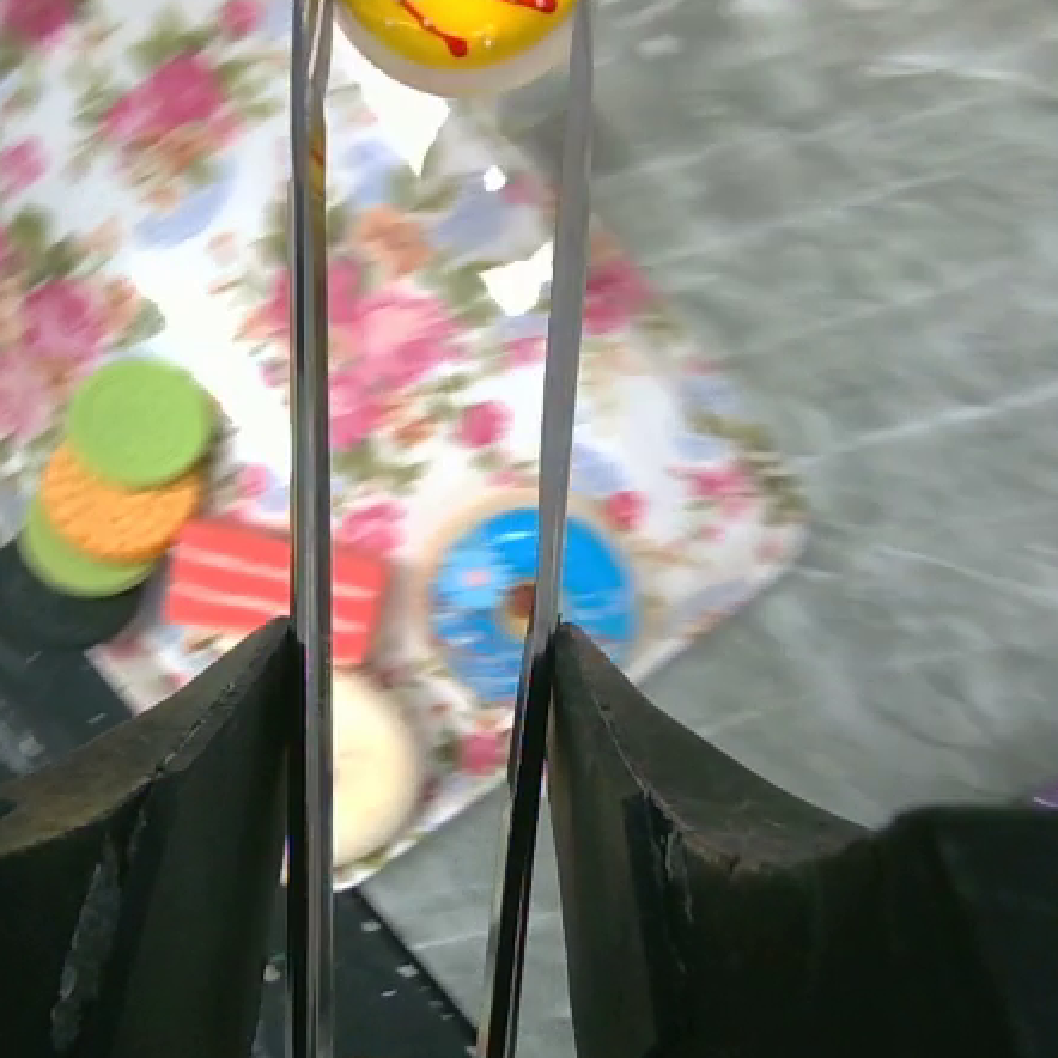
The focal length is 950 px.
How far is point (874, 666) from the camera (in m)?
0.308
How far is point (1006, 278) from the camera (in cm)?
29.3
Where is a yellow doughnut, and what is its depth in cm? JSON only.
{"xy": [451, 3], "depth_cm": 18.4}
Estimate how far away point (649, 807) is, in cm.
7.7
